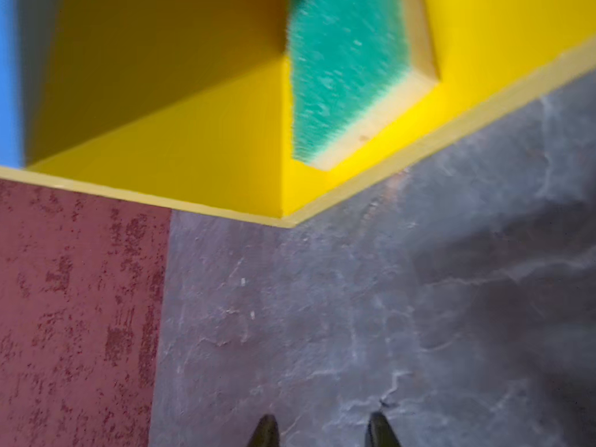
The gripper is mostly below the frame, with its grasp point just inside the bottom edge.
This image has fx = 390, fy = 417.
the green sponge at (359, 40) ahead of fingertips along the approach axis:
0.10 m
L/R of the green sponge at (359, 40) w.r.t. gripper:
right
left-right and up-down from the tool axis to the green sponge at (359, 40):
right by 0.02 m and up by 0.08 m
